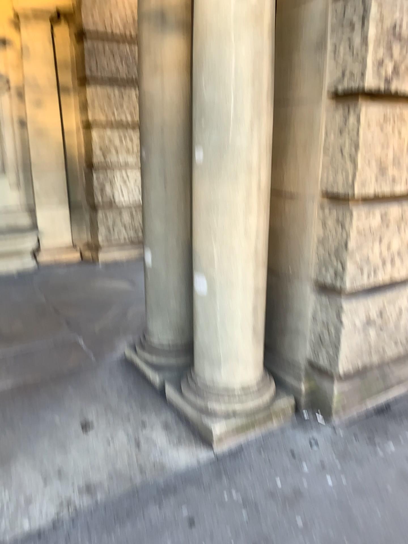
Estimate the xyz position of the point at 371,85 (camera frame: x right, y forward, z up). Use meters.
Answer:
(0.84, 2.25, 0.90)

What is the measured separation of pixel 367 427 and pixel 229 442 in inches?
31.5

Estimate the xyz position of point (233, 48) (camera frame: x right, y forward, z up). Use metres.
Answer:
(0.14, 2.07, 1.00)

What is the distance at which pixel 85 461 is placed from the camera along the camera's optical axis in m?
2.27

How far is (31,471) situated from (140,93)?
213 centimetres

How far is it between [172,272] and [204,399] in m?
0.86

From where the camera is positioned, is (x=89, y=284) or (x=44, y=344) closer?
(x=44, y=344)

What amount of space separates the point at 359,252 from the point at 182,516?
5.22 ft

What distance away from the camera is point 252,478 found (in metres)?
2.17

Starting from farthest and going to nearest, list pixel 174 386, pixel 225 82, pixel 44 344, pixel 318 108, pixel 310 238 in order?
pixel 44 344
pixel 174 386
pixel 310 238
pixel 318 108
pixel 225 82

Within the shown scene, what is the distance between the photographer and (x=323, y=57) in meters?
2.30

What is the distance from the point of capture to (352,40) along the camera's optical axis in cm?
218

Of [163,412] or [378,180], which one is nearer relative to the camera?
[378,180]

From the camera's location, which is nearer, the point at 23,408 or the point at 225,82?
the point at 225,82

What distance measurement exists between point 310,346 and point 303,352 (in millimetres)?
70

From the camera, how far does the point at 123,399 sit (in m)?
2.79

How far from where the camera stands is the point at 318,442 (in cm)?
243

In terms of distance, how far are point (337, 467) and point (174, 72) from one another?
2332 mm

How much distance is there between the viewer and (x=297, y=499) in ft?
6.70

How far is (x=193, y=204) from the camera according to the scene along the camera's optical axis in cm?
239

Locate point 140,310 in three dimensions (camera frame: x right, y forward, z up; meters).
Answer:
(-0.58, 4.18, -0.41)

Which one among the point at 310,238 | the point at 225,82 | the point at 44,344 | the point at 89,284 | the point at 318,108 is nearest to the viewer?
the point at 225,82

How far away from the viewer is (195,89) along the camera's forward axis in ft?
7.18
